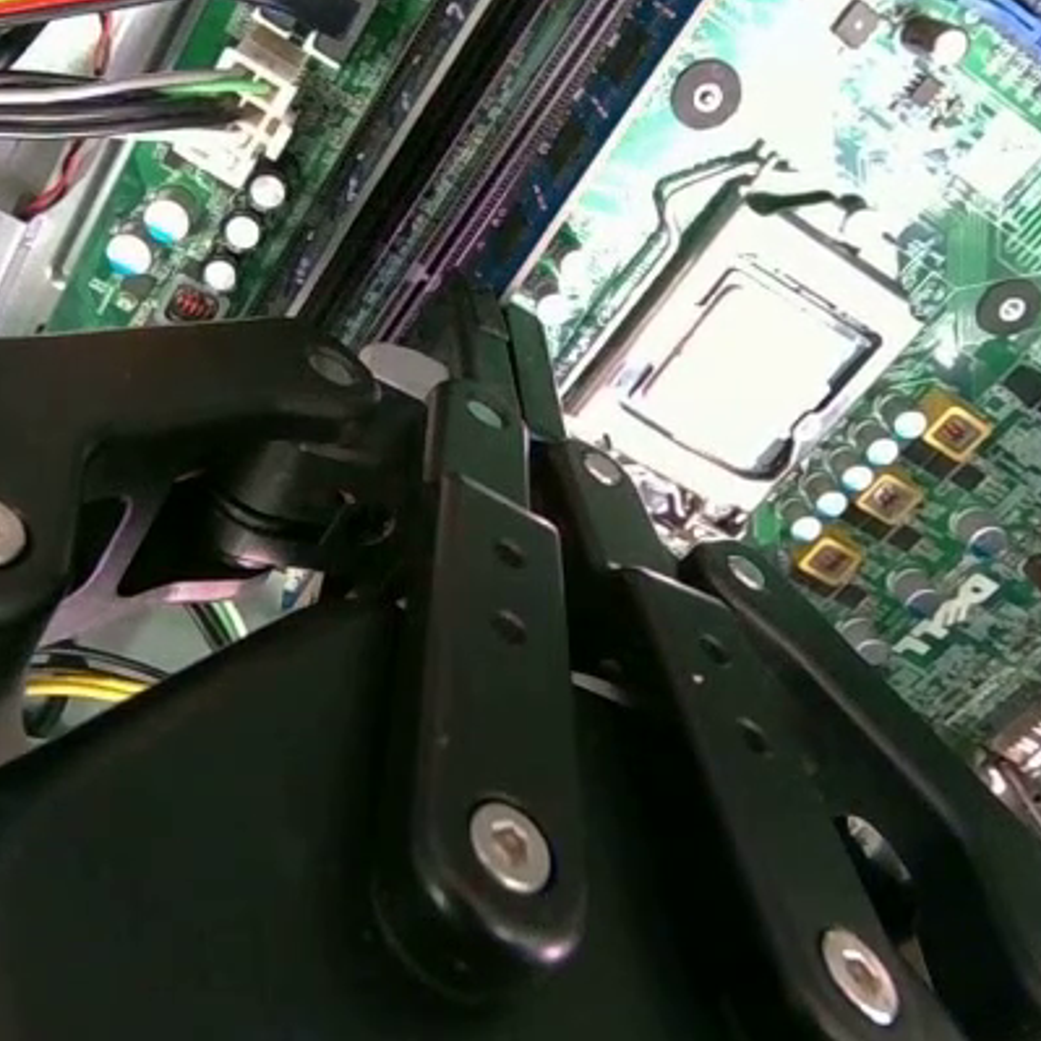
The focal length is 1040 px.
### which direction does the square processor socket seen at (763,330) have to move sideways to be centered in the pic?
Left

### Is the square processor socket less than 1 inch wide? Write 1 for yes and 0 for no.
0

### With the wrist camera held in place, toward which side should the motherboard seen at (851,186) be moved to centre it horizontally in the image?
Left

